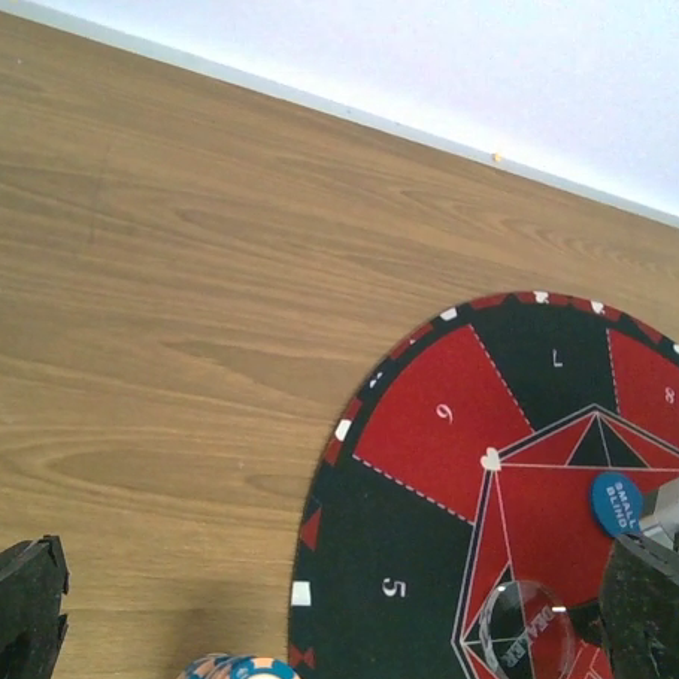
**Question:** Say whether the blue small-blind disc @ (618,503) is less than 60 cm from the pincer tips. Answer yes or no.
**Answer:** yes

